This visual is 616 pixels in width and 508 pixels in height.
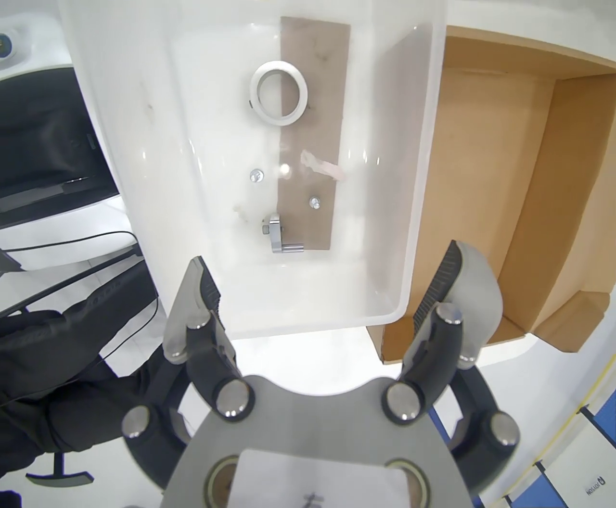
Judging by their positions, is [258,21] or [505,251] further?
[505,251]

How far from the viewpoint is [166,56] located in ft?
0.582

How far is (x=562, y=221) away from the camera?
25.1 cm

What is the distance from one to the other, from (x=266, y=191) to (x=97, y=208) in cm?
57.9

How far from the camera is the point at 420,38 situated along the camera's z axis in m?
0.140

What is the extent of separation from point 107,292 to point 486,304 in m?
0.845

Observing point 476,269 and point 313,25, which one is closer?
point 476,269

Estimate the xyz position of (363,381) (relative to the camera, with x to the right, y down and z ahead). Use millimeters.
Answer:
(84, 240, 393)

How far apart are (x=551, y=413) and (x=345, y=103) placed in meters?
3.920

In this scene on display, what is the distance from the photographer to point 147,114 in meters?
0.154

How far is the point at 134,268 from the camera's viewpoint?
27.21 inches

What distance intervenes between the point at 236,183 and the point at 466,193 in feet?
0.836

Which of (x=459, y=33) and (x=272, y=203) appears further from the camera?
(x=272, y=203)

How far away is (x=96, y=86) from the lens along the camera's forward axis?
106 millimetres

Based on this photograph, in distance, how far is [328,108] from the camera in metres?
0.215

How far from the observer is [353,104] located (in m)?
0.216

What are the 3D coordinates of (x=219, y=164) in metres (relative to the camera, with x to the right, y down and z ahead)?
(-0.093, -0.076, 0.223)

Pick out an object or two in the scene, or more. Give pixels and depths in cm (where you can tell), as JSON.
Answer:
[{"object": "metal L-shaped bracket", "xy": [279, 237], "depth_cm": 24.4}, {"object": "clear plastic bin", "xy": [158, 159]}, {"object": "white ring", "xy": [279, 94]}, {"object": "brown cardboard strip", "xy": [312, 134], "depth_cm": 22.3}]
